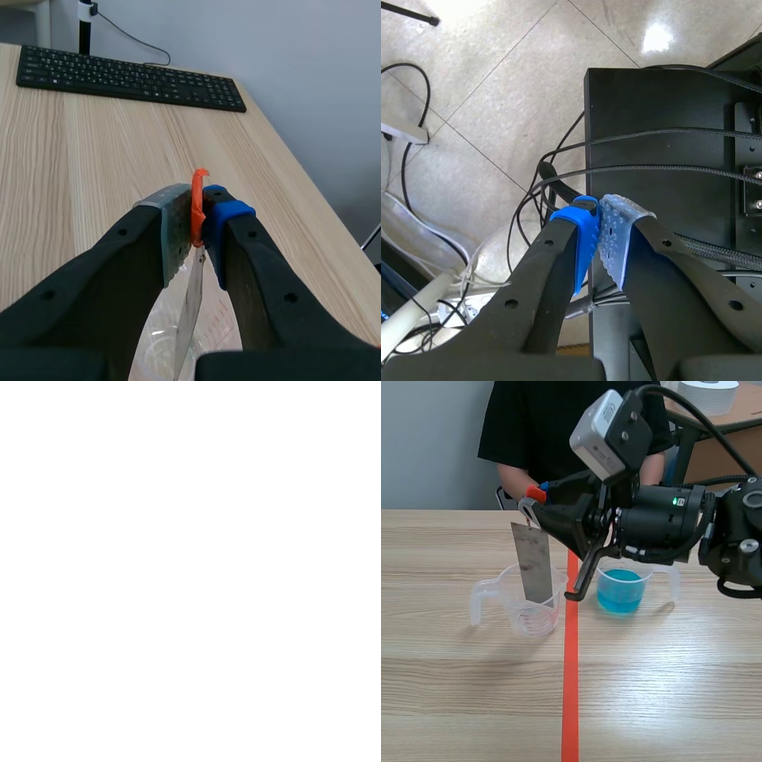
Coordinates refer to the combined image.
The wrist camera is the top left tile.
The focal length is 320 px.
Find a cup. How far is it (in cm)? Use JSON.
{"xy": [159, 354], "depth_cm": 29.1}
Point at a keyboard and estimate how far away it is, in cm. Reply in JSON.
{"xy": [126, 78], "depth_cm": 59.2}
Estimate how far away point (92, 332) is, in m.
0.068
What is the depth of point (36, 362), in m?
0.042
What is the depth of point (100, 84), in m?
0.556
